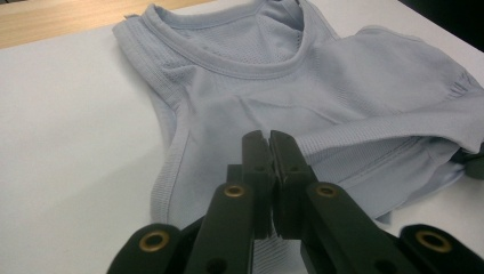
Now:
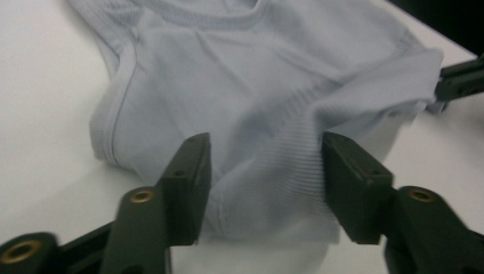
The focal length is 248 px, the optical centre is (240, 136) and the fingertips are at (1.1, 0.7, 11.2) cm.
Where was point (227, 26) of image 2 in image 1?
[269, 75]
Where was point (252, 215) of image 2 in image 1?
out of view
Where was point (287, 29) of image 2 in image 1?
[328, 75]
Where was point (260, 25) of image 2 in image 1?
[301, 70]
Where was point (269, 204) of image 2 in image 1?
out of view
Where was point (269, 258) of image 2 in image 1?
out of view
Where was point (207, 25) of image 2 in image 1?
[249, 76]
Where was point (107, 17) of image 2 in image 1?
[164, 76]
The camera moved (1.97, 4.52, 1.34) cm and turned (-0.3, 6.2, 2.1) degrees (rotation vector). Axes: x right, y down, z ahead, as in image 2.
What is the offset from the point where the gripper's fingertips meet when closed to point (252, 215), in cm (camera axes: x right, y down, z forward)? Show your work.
Match in image 1: out of view, so can't triangulate
Depth ≈ 10.3 cm
Right of the camera = (x − centre x) × depth / focal length = (252 − 240) × 10.3 / 248 = 0.5 cm
Down from the camera = (y − centre y) × depth / focal length = (215 − 136) × 10.3 / 248 = 3.3 cm
Offset = (right, down, depth) − fingertips = (0.5, 3.3, 10.3) − (1.1, 0.7, 11.2) = (-0.6, 2.6, -0.9) cm
Between the fingers? no
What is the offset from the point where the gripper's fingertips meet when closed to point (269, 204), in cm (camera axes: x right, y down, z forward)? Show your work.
Match in image 1: out of view, so can't triangulate
Depth ≈ 9.9 cm
Right of the camera = (x − centre x) × depth / focal length = (269 − 240) × 9.9 / 248 = 1.2 cm
Down from the camera = (y − centre y) × depth / focal length = (204 − 136) × 9.9 / 248 = 2.7 cm
Offset = (right, down, depth) − fingertips = (1.2, 2.7, 9.9) − (1.1, 0.7, 11.2) = (0.1, 2.0, -1.3) cm
Between the fingers? maybe
